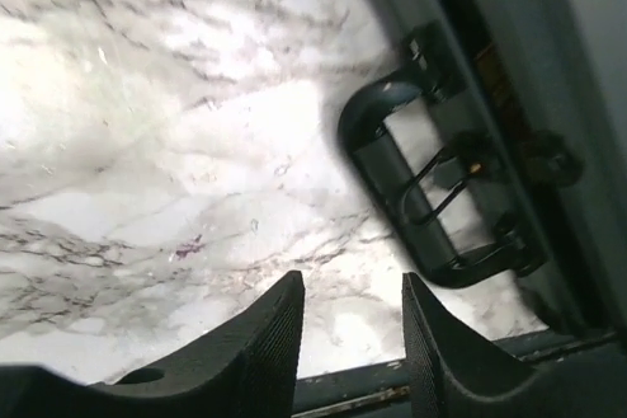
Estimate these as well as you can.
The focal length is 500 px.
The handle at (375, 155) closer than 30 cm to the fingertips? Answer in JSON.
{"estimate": true}

